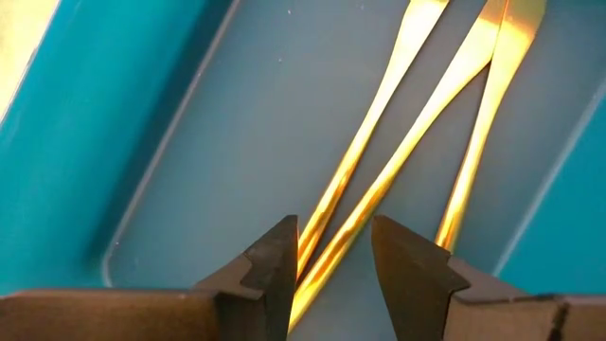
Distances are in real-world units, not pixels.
How far is the point at (x=155, y=81) away from the point at (x=281, y=21)?
The actual distance between the point at (x=155, y=81) and the point at (x=281, y=21) is close to 71 millimeters.
Tell me how far into the scene the point at (x=342, y=252) sits, measured from the camera.
The z-distance from the camera to the point at (x=342, y=252) is 143 millimeters.
How far off is the point at (x=373, y=160) from whoever took this picture?
The distance between the camera and the point at (x=373, y=160) comes out to 143 millimeters.
Compute the depth of the point at (x=190, y=173) in camera coordinates.
The camera sees the point at (x=190, y=173) at a depth of 165 millimeters.
